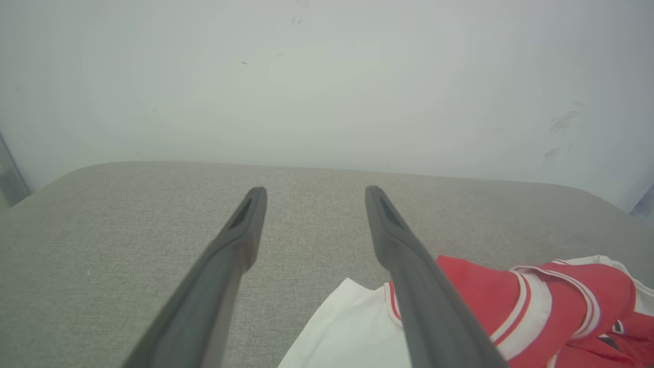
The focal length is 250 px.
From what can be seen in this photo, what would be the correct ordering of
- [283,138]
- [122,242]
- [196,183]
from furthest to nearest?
[283,138] → [196,183] → [122,242]

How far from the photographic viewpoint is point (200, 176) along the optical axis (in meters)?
0.419

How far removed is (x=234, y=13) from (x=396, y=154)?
0.492 m

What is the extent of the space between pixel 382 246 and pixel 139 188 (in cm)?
41.1

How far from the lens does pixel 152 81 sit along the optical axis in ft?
1.756

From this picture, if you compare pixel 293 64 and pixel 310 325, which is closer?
pixel 310 325

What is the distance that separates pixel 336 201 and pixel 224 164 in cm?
23.2

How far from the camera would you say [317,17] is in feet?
1.654

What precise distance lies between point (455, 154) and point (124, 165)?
0.762 metres

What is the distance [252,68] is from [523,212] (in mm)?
591

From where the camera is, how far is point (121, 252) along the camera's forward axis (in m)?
0.259

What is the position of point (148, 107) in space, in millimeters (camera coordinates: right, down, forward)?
(-403, -158, 561)

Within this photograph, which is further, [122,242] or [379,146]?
[379,146]

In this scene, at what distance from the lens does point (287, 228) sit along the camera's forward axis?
1.035ft

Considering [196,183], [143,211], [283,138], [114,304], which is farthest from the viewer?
[283,138]

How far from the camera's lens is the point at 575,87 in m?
0.616

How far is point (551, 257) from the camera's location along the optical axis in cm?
31.7

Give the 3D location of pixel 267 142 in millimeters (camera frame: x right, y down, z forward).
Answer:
(-144, -83, 624)

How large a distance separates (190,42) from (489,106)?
0.713 meters

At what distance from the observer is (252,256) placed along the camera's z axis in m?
0.083

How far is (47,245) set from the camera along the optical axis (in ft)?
0.847

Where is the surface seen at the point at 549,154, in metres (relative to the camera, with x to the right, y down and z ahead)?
(0.661, -0.065, 0.709)

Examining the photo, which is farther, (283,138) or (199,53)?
(283,138)
